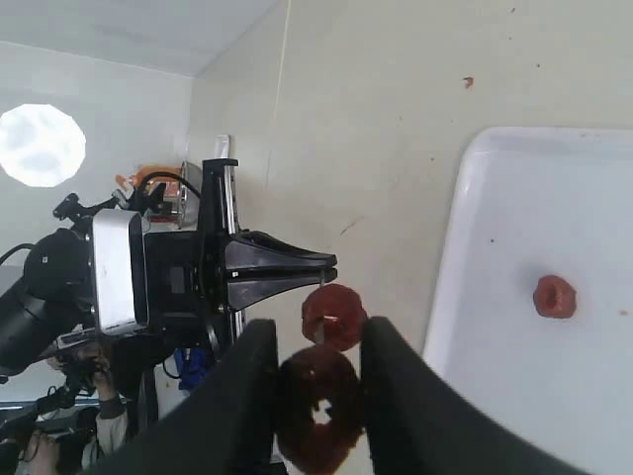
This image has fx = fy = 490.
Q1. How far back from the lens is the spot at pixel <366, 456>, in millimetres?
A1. 478 millimeters.

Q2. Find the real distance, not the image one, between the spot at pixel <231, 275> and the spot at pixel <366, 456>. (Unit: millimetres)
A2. 311 millimeters.

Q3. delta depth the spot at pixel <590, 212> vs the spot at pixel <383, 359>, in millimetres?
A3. 182 millimeters.

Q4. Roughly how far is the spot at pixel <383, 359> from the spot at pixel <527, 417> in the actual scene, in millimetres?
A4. 257 millimeters.

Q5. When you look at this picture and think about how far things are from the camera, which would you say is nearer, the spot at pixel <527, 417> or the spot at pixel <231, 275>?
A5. The spot at pixel <231, 275>.

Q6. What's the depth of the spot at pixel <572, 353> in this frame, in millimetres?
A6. 278 millimeters.

